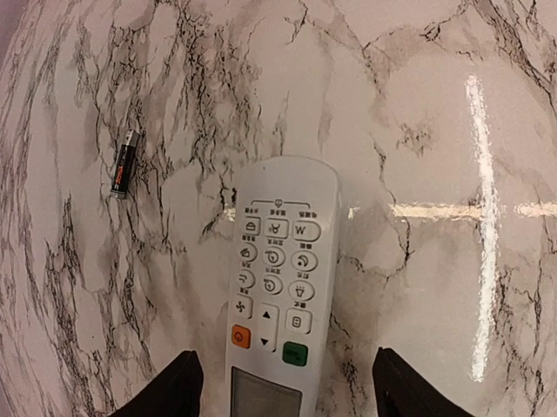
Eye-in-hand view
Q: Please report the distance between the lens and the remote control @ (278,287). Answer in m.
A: Approximately 0.108 m
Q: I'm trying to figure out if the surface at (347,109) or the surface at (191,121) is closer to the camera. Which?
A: The surface at (347,109)
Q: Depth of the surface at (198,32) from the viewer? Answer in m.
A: Approximately 0.156 m
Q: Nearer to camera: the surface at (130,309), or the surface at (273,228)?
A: The surface at (273,228)
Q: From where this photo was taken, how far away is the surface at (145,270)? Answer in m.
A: Approximately 0.160 m
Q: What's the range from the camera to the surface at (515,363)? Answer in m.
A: Approximately 0.098 m
